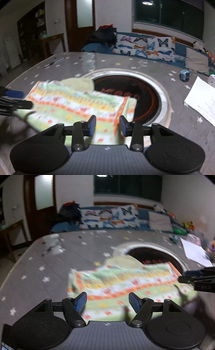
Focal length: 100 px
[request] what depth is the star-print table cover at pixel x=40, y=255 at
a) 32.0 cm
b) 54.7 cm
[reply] a
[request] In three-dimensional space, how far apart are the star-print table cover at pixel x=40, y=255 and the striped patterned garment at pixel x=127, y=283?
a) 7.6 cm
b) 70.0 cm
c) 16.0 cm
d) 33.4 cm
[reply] d
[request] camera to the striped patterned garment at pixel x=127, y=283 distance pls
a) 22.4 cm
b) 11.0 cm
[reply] a
